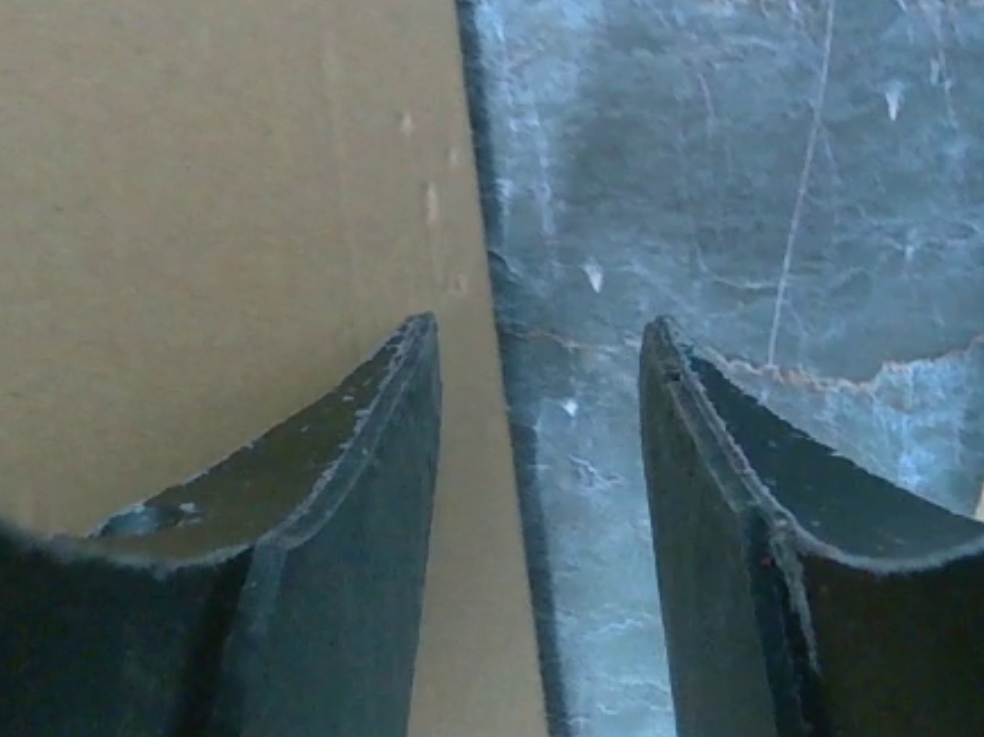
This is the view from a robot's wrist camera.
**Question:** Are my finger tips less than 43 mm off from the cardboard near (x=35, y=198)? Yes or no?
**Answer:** no

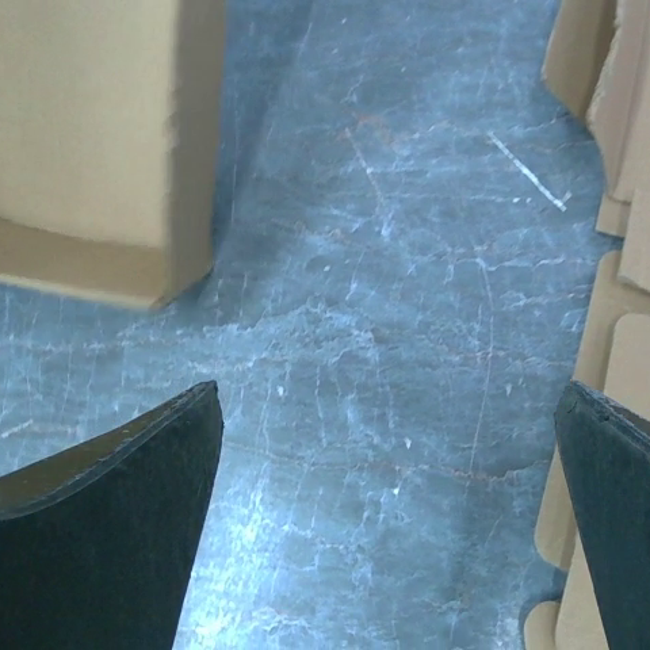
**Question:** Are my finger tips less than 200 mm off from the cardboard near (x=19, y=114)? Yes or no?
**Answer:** no

